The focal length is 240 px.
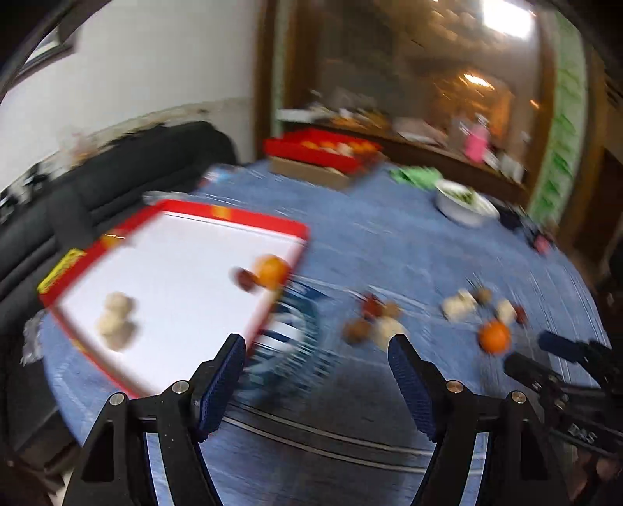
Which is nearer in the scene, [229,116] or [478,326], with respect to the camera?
[478,326]

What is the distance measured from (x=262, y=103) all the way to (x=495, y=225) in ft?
4.582

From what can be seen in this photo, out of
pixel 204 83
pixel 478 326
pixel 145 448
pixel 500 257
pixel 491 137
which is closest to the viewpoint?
pixel 145 448

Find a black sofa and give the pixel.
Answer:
(117,171)

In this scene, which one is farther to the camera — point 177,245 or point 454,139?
point 454,139

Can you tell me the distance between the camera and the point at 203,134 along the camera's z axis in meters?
1.029

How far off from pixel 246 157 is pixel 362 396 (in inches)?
67.09

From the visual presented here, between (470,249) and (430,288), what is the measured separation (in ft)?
0.530

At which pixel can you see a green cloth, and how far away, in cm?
[419,175], 56.3 cm

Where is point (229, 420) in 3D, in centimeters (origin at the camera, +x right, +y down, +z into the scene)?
(-6.1, 10.5, 14.5)

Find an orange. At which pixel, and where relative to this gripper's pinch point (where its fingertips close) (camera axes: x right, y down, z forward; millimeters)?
(271, 271), offset (-40, -39, 100)

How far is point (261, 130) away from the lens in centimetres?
127.1

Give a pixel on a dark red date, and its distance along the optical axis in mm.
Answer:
(246,278), 233 mm

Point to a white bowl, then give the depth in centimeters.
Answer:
(463,208), 37.9 centimeters

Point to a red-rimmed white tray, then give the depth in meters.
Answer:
[234,218], 0.326 meters

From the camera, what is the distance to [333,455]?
13.1cm

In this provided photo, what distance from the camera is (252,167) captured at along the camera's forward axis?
562 millimetres

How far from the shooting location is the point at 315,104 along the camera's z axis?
1119 millimetres

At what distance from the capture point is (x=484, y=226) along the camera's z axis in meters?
0.428

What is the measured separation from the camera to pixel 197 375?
7.6 centimetres

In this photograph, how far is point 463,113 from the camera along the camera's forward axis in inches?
27.44

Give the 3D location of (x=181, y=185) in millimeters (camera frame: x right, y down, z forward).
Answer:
(-661, -458, 1009)

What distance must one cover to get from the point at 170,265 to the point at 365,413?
261 millimetres
